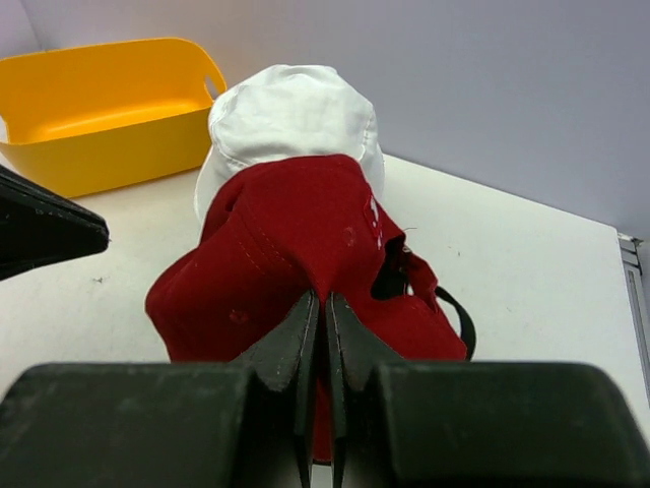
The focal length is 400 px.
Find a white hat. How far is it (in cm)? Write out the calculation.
Pixel: (285, 112)
Edges: (211, 148), (375, 124)
Apparent size = sqrt((375 - 211)^2 + (148 - 124)^2) = 166 px
Real size: about 15.9 cm
Distance from the camera = focal length * real size / apparent size = 400 * 15.9 / 166 = 38.3 cm
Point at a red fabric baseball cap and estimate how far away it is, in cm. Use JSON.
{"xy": [295, 226], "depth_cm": 15.3}
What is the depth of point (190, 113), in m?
0.544
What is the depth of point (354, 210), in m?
0.168
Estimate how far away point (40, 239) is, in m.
0.159
